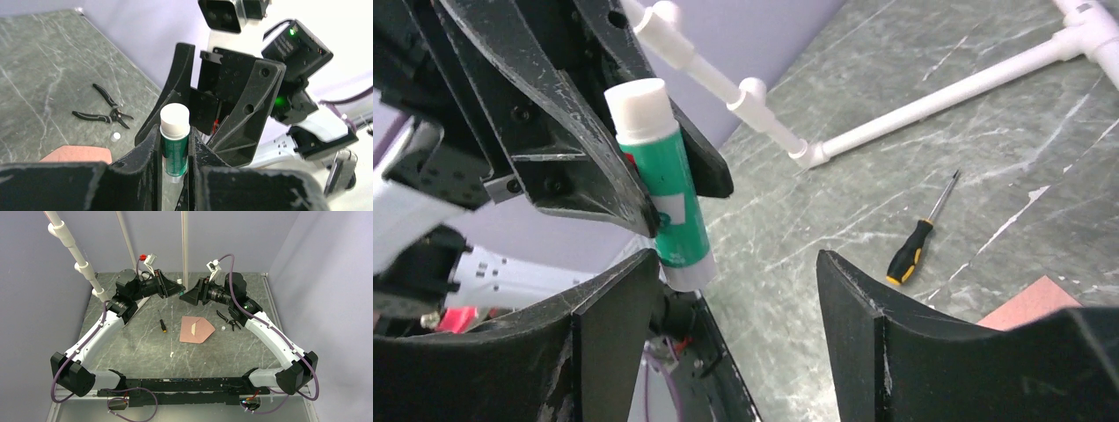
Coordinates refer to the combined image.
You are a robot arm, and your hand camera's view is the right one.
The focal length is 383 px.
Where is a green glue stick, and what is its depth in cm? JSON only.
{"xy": [667, 193], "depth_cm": 11.8}
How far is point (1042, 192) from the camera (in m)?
0.399
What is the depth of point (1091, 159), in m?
0.384
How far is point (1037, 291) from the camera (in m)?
0.368
